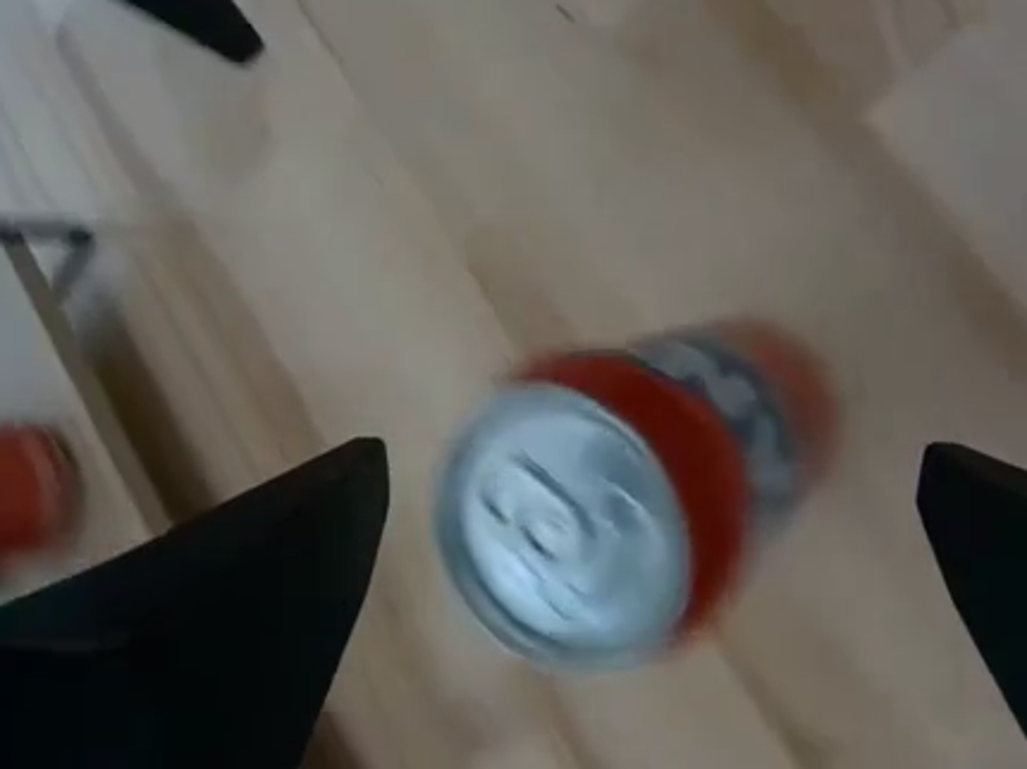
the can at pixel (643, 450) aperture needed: 2.2 inches
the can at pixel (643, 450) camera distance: 5.3 inches
